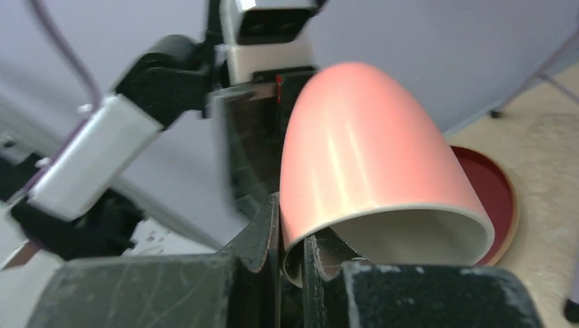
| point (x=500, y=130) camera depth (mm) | 540 |
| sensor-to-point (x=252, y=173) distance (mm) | 189 |
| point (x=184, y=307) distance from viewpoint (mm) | 31 |
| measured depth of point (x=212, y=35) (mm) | 244 |
